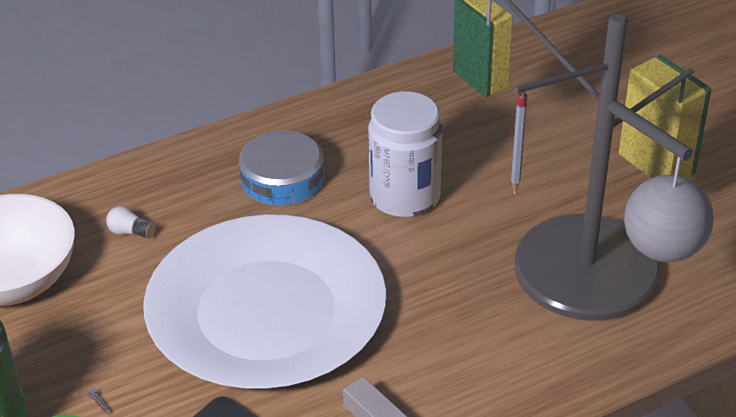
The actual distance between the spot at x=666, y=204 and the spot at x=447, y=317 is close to 24cm.
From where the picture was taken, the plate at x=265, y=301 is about 128cm away.
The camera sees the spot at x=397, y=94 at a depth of 134cm.
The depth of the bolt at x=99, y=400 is 119cm.
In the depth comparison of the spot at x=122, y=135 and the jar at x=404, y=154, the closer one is the jar at x=404, y=154.
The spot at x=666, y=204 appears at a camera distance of 114cm.
